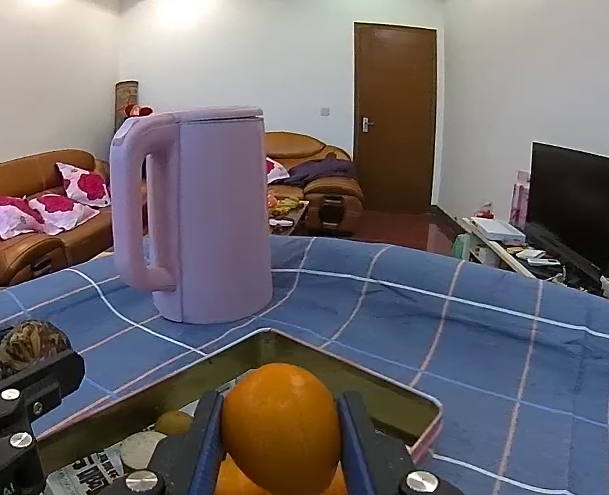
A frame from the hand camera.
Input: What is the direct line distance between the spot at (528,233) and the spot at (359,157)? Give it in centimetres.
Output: 254.4 centimetres
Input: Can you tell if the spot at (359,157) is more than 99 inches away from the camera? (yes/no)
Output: Yes
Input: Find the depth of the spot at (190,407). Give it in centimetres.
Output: 25.7 centimetres
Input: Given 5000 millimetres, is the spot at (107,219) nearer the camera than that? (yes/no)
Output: Yes
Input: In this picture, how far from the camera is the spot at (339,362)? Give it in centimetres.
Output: 26.4 centimetres
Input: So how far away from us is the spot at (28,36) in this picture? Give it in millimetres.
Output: 2524 millimetres
